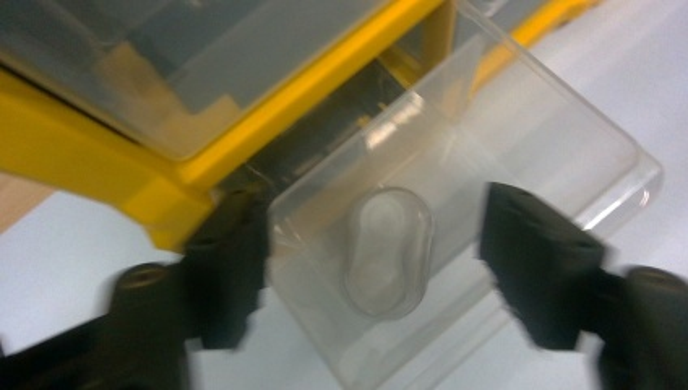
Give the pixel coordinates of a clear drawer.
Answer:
(453, 212)

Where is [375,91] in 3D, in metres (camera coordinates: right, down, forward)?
(0.020, -0.066, 0.224)

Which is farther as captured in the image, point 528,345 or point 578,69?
point 578,69

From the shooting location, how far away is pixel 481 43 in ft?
0.43

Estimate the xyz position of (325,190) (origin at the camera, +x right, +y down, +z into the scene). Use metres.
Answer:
(-0.007, -0.002, 0.138)

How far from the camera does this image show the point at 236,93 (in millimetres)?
107

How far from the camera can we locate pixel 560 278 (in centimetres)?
6.8

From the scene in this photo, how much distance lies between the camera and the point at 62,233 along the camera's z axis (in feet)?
0.86

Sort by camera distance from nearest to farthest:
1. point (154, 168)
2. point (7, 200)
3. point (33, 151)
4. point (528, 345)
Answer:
1. point (33, 151)
2. point (154, 168)
3. point (528, 345)
4. point (7, 200)

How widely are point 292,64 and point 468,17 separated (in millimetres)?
70

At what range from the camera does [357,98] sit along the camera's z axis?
0.746 ft

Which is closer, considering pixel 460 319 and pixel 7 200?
pixel 460 319

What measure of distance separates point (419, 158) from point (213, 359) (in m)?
0.18

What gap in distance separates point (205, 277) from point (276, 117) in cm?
6.4

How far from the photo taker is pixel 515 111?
143 mm

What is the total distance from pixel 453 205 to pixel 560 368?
3.99 inches

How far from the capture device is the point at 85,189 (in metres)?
0.09

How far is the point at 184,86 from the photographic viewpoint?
9.5 cm
